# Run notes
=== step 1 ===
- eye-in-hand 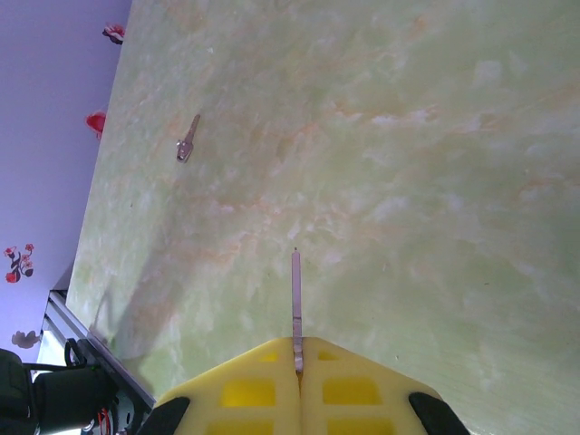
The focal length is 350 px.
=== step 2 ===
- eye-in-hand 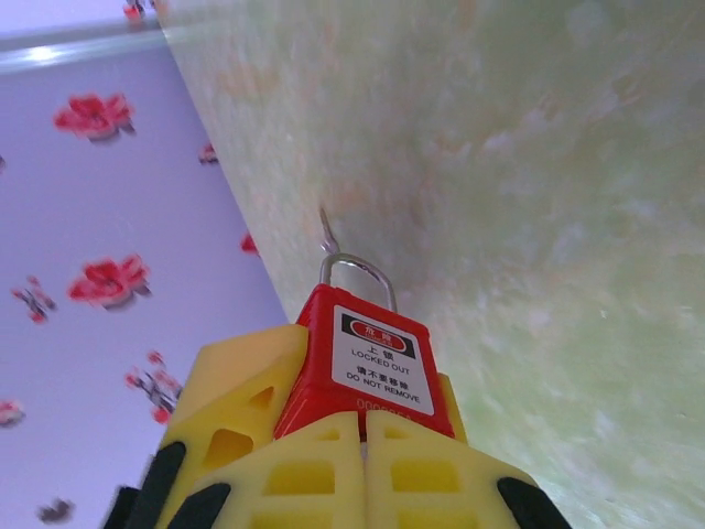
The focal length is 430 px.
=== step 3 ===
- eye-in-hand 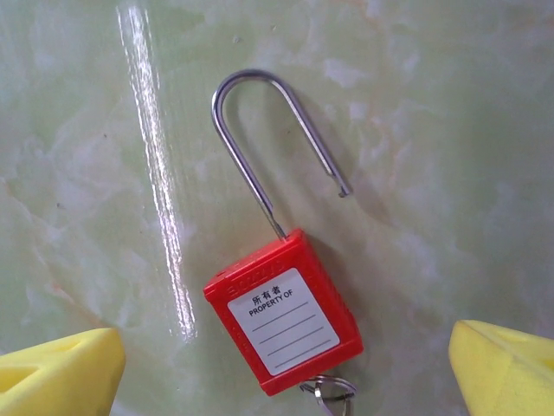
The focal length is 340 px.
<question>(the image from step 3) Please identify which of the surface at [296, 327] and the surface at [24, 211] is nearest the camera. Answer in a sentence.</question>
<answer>The nearer to the camera, of the surface at [296, 327] and the surface at [24, 211], is the surface at [296, 327].</answer>
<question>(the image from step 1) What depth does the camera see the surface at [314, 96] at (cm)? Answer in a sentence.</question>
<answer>The camera sees the surface at [314, 96] at a depth of 25.6 cm.</answer>
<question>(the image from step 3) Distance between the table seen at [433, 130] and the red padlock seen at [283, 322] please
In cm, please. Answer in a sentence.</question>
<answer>The red padlock seen at [283, 322] lies at a distance from the table seen at [433, 130] of about 8.6 cm.</answer>
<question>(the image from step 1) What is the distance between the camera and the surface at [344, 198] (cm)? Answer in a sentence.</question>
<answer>The depth of the surface at [344, 198] is 22.2 cm.</answer>
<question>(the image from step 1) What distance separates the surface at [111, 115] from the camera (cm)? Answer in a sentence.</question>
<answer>The photo places the surface at [111, 115] at a depth of 56.5 cm.</answer>
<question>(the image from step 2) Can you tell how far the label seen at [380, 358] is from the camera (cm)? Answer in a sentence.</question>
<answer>The photo places the label seen at [380, 358] at a depth of 10.6 cm.</answer>
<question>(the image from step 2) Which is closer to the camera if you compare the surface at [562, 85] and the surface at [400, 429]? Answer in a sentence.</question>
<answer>Checking the surface at [562, 85] against the surface at [400, 429], the one with less depth is the surface at [400, 429].</answer>
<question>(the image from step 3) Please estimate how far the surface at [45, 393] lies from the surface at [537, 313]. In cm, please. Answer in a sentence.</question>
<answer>The distance from the surface at [45, 393] to the surface at [537, 313] is 15.6 cm.</answer>
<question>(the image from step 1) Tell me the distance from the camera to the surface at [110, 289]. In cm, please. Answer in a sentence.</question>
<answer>The depth of the surface at [110, 289] is 45.0 cm.</answer>
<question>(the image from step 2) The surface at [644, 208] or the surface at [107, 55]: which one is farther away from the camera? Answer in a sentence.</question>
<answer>Of the surface at [644, 208] and the surface at [107, 55], the one sitting further away is the surface at [107, 55].</answer>
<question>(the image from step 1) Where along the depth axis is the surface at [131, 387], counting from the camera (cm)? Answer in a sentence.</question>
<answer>The surface at [131, 387] is at a depth of 36.2 cm.</answer>
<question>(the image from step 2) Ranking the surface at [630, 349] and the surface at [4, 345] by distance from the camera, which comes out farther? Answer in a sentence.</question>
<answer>Checking the surface at [630, 349] against the surface at [4, 345], the farther from the camera turns out to be the surface at [4, 345].</answer>
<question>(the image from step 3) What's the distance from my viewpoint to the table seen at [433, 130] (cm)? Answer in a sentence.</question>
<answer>The table seen at [433, 130] lies at roughly 12.0 cm from the camera.</answer>
